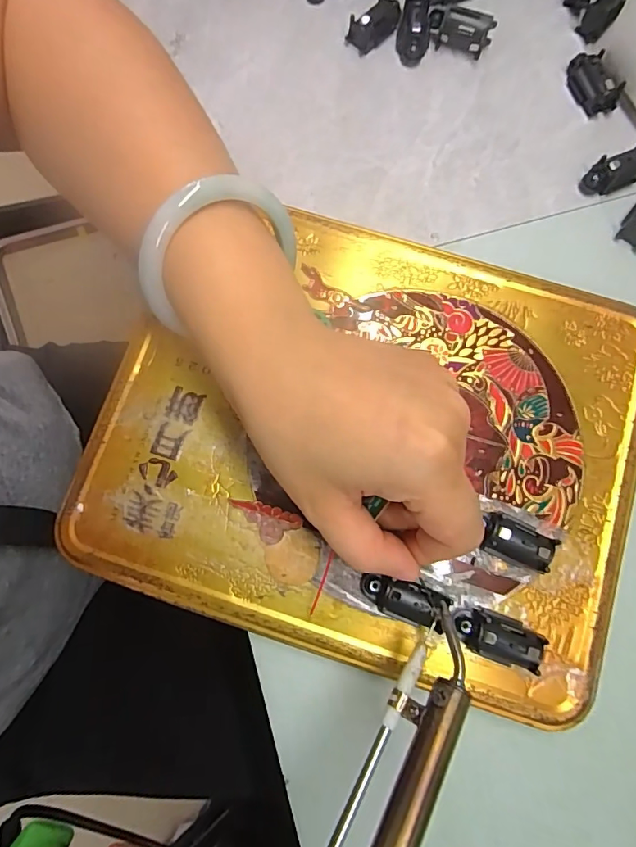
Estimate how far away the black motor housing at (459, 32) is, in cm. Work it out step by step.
Endpoints: (429, 23), (491, 38)
Actual size ≈ 3.5 cm
Size in the image = √((491 − 429)² + (38 − 23)²) = 64 px
Focal length ≈ 470 px
Depth = focal length × actual size / size in the image = 470 × 3.5 / 64 = 25.7 cm
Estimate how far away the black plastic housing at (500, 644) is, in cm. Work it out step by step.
Endpoints: (452, 613), (545, 650)
Actual size ≈ 4.0 cm
Size in the image = √((545 − 452)² + (650 − 613)²) = 100 px
Depth = focal length × actual size / size in the image = 470 × 4.0 / 100 = 18.8 cm
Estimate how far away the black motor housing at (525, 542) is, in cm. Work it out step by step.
Endpoints: (483, 518), (556, 550)
Actual size ≈ 3.3 cm
Size in the image = √((556 − 483)² + (550 − 518)²) = 80 px
Depth = focal length × actual size / size in the image = 470 × 3.3 / 80 = 19.4 cm
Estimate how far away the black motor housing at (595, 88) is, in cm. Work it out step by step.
Endpoints: (575, 55), (613, 111)
Actual size ≈ 3.6 cm
Size in the image = √((613 − 575)² + (111 − 55)²) = 68 px
Depth = focal length × actual size / size in the image = 470 × 3.6 / 68 = 24.9 cm
